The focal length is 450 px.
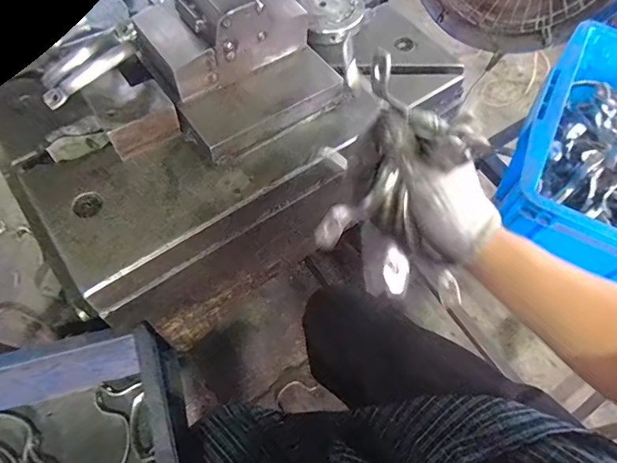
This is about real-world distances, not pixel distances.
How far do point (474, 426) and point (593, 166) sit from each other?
358 mm

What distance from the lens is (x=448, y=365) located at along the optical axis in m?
0.49

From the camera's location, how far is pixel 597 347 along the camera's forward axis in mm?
304

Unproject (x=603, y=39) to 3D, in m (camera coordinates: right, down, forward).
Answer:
(0.426, -0.276, 0.646)

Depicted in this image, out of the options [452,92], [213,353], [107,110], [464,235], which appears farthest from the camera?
[213,353]

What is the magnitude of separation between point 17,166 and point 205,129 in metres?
0.17

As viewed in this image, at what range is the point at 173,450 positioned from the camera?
0.43 metres

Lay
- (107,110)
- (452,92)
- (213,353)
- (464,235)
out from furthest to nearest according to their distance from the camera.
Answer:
(213,353) > (452,92) > (107,110) > (464,235)

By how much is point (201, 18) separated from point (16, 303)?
1002 mm

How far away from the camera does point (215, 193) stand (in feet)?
1.29

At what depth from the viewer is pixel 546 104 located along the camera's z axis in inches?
22.33

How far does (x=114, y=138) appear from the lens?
0.38 metres

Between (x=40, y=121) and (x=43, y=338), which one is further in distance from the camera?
(x=43, y=338)

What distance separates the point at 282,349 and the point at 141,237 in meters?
0.81

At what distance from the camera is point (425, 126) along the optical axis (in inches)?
11.98

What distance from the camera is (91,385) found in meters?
0.57

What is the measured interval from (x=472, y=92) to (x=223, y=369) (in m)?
1.18

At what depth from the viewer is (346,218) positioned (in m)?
0.30

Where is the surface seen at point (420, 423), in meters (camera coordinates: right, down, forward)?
(0.113, 0.192, 0.449)

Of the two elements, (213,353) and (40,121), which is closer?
(40,121)

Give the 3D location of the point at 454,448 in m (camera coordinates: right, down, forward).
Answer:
(0.133, 0.198, 0.410)

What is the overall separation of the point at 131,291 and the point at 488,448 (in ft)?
1.12

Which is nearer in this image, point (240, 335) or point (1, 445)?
point (1, 445)
